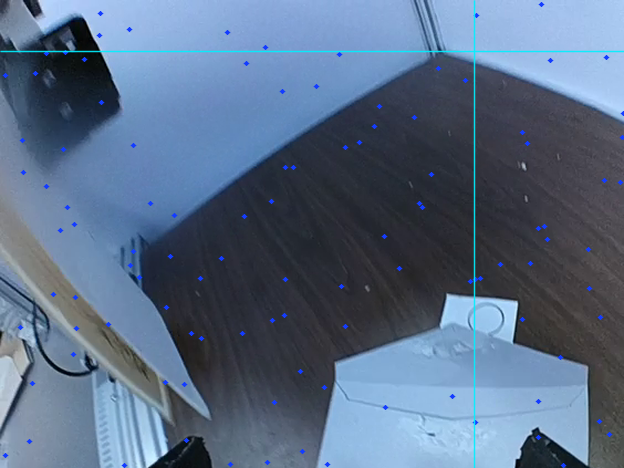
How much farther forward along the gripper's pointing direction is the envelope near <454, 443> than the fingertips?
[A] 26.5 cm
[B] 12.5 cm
[B]

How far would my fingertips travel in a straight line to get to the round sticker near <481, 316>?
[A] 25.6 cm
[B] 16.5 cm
[A]

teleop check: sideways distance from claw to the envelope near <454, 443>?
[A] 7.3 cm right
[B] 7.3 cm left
[A]

